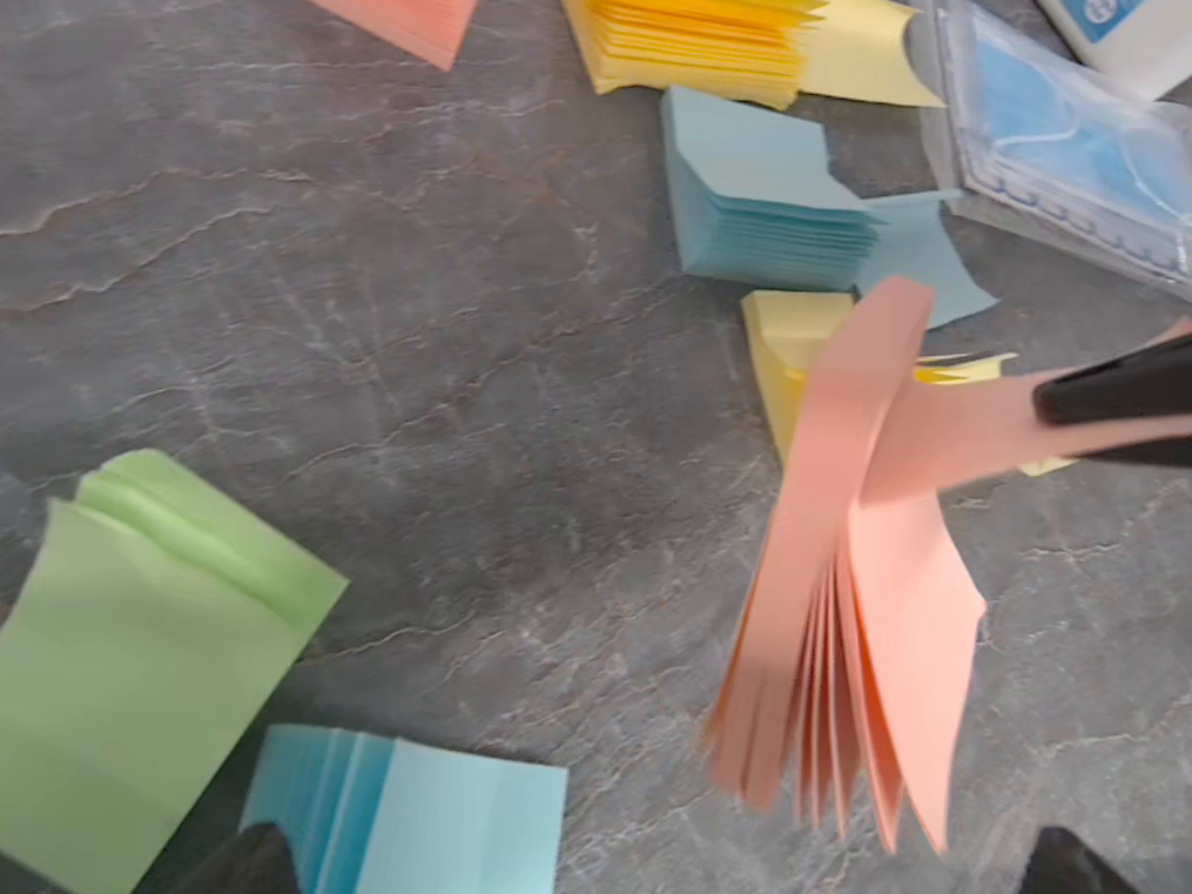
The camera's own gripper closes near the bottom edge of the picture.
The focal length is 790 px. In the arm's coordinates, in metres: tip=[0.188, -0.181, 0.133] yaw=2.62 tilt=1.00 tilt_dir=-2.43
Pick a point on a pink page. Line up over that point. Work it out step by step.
Pink page: pixel (957, 437)
Going straight down, the gripper lands at: (435, 849)
Gap right in the image ≈ 0.049 m
Gap up in the image ≈ 0.058 m
Image right, in the arm's axes = (cos(yaw), sin(yaw)) = (cos(2.62), sin(2.62)) = (-0.867, 0.498)
Image up, in the arm's axes = (-sin(yaw), cos(yaw)) = (-0.498, -0.867)
Move = gap right × image right + gap up × image up = 0.049 × (-0.867, 0.498) + 0.058 × (-0.498, -0.867) = (-0.071, -0.026) m
New position = tip + move = (0.188, -0.181) + (-0.071, -0.026) = (0.117, -0.207) m
Distance to move = √((-0.071)² + (-0.026)²) = 0.076 m
Lined up before the move (within 0.02 m)? 0.076 ≥ 0.02, so no
